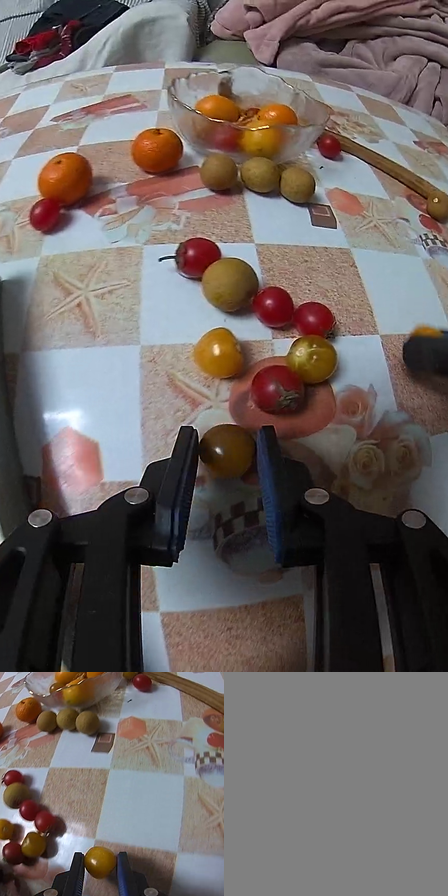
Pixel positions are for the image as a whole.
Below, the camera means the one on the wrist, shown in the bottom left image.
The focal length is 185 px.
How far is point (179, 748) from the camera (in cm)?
14.9
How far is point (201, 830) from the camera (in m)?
0.126
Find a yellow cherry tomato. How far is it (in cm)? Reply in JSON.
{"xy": [100, 862], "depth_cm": 10.9}
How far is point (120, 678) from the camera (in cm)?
16.4
